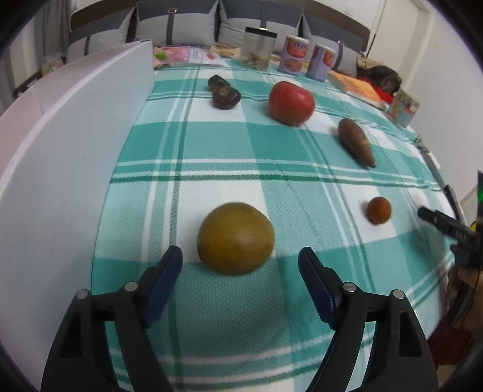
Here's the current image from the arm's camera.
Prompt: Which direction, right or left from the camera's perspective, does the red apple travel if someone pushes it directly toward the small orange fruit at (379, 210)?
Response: right

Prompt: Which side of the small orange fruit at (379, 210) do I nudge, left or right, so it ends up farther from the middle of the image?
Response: left

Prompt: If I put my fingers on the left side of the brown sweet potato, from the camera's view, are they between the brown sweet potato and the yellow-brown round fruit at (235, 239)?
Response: yes

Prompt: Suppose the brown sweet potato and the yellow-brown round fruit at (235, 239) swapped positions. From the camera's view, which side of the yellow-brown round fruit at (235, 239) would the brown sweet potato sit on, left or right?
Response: left

